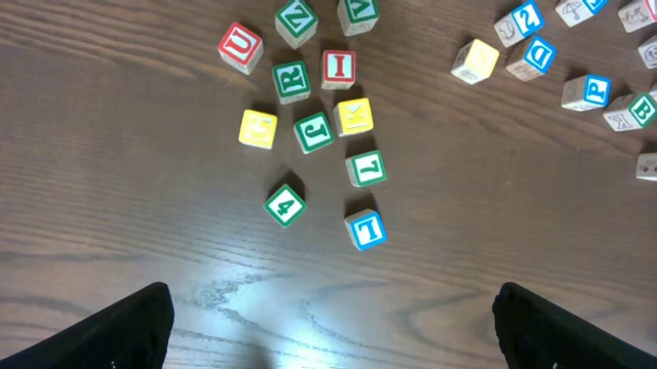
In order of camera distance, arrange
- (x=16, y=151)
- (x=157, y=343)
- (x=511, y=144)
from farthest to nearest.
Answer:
(x=511, y=144), (x=16, y=151), (x=157, y=343)

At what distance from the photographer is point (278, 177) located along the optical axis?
34.0cm

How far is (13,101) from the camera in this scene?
0.994ft

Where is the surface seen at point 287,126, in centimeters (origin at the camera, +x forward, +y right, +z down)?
(33.9, -4.4, -5.9)

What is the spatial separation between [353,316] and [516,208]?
0.726 ft

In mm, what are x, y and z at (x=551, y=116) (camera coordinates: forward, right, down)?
(382, 255, -79)

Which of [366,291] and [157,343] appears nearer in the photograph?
[157,343]

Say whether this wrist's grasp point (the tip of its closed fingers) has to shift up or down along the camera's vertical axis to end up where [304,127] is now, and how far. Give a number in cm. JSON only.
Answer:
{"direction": "up", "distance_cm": 8.7}

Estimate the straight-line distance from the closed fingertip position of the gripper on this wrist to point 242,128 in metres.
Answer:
0.239

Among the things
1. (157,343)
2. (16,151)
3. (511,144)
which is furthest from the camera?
(511,144)

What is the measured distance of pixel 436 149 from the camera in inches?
14.30

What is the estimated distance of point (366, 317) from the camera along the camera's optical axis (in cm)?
35.9

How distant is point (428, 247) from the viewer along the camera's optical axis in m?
0.366

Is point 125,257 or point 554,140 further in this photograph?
point 554,140

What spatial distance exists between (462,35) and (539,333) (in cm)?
36.4

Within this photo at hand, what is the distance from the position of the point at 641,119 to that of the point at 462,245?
0.241 metres

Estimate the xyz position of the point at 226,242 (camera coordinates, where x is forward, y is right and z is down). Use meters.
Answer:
(0.335, -0.105, 0.058)

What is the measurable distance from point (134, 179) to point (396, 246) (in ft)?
0.896

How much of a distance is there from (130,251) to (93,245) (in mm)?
34

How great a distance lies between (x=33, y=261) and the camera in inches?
12.18

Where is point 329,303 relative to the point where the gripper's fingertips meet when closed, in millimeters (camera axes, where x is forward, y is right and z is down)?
(257, -1, 92)

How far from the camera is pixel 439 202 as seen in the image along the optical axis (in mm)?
366

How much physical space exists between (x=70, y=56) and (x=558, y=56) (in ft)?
1.682

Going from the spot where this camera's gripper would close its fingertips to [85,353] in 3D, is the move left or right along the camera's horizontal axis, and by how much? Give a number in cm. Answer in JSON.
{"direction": "left", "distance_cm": 4.7}

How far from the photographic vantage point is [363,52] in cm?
34.8

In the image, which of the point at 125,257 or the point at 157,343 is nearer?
the point at 157,343

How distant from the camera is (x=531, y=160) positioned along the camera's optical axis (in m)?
0.380
